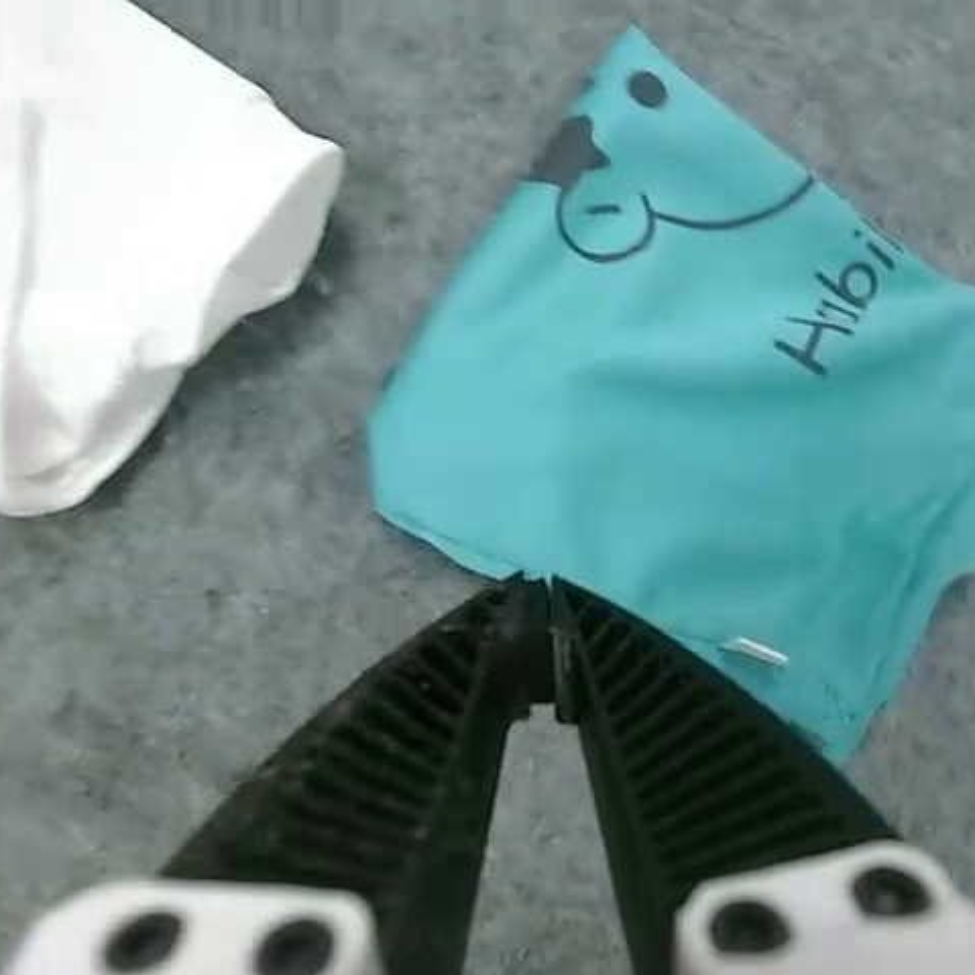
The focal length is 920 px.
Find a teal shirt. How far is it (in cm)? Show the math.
Location: (689, 395)
Edges: (473, 248), (957, 575)
Size in pixels = sqrt((957 - 473)^2 + (575 - 248)^2) = 584 px
Physical size ≈ 16.2 cm
Depth = focal length * physical size / size in pixels = 920 * 16.2 / 584 = 25.5 cm
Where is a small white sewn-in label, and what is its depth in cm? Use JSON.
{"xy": [741, 646], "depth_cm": 24.2}
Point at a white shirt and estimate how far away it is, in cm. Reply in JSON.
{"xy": [153, 202], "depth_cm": 20.9}
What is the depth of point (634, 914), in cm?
8.8
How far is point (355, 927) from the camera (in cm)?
7.2
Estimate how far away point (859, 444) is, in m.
0.26
